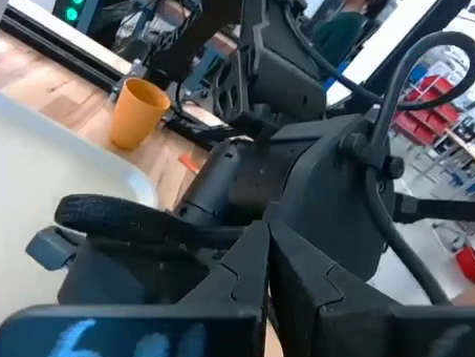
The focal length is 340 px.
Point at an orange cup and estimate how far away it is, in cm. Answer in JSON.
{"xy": [130, 121], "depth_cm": 54.7}
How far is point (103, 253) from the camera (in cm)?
14.8
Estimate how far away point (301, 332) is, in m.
0.070
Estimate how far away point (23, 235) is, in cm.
37.1
